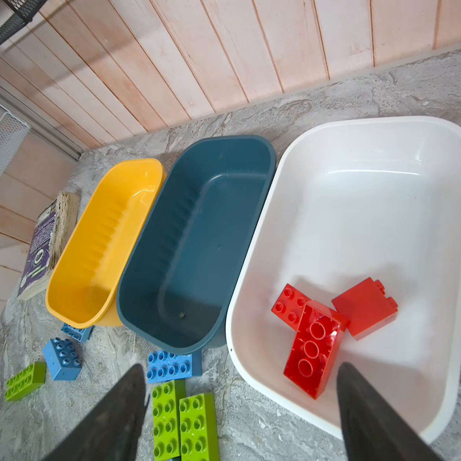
[request] When packing a bag, which of the blue brick near (59, 352) or the white container near (370, 208) is the less bulky item to fit in?
[reply] The blue brick
[request] Suppose a light puff of air blows the smaller red lego near (363, 304) slightly toward the camera's left. Do the smaller red lego near (363, 304) and the blue brick near (59, 352) end up further apart or closer together?
[reply] Closer together
[request] Would a robot be mistaken if it reported that the blue brick near (59, 352) appears right of the smaller red lego near (363, 304) in the camera image?
[reply] Yes
[request] In a largest-first ranking, would it be wrong to place the white container near (370, 208) behind the blue brick near (59, 352)?
[reply] Yes
[request] Would rotating the camera to the left push the white container near (370, 208) further from the centre of view?
[reply] Yes
